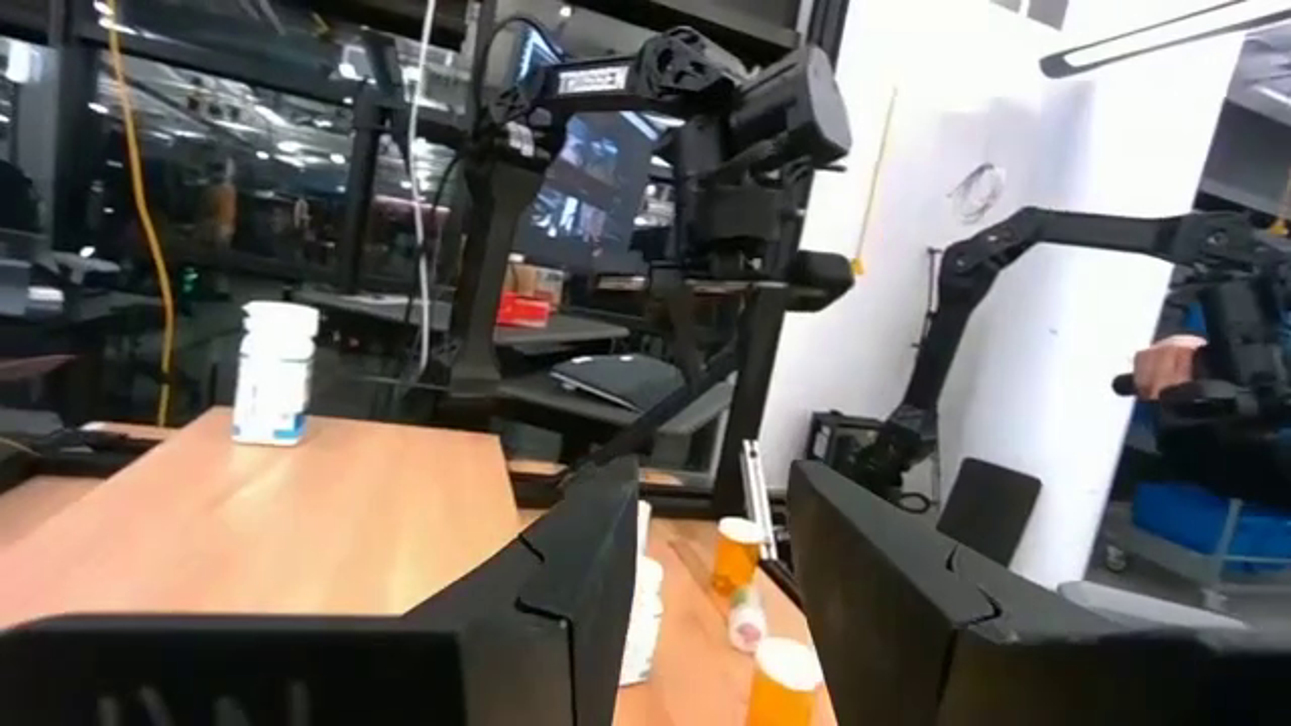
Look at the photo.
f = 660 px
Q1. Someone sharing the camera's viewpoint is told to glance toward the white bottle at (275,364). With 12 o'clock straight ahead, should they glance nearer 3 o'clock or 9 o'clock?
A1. 9 o'clock

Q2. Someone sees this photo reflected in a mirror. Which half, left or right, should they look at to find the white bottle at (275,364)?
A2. right

